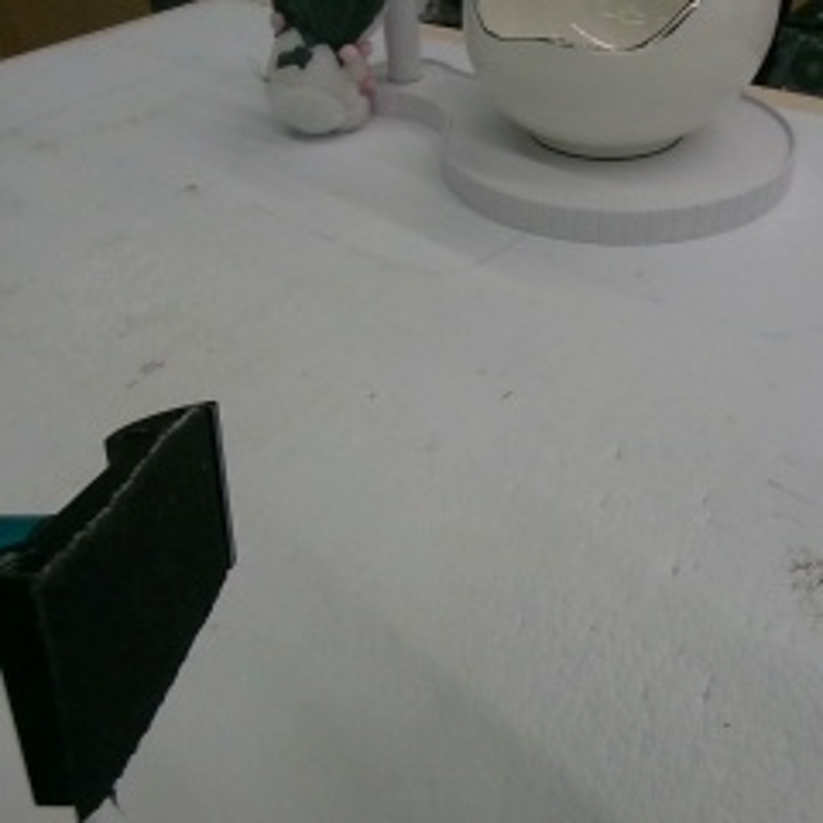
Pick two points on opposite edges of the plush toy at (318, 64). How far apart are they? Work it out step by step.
Actual span ≈ 4.9 cm
Opposite edges: (272, 61), (368, 68)
Span in pixels = √((368 - 272)² + (68 - 61)²) = 96 px
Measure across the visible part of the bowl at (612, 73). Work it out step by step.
Actual span ≈ 11.4 cm
Opposite edges: (478, 78), (752, 78)
Span in pixels = 752 - 478 = 274 px
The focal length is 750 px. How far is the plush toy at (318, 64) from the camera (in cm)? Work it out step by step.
Distance from the camera = focal length · actual span / span in pixels = 750 · 4.9 / 96 = 38.3 cm
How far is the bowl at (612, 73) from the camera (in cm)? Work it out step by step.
Distance from the camera = focal length · actual span / span in pixels = 750 · 11.4 / 274 = 31.2 cm
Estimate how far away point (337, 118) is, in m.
0.398
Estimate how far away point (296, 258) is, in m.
0.314
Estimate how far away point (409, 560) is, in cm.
19.6
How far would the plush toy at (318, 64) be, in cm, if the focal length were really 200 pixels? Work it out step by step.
Distance from the camera = focal length · actual span / span in pixels = 200 · 4.9 / 96 = 10.2 cm
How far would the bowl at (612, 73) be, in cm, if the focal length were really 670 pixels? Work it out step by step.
Distance from the camera = focal length · actual span / span in pixels = 670 · 11.4 / 274 = 27.9 cm
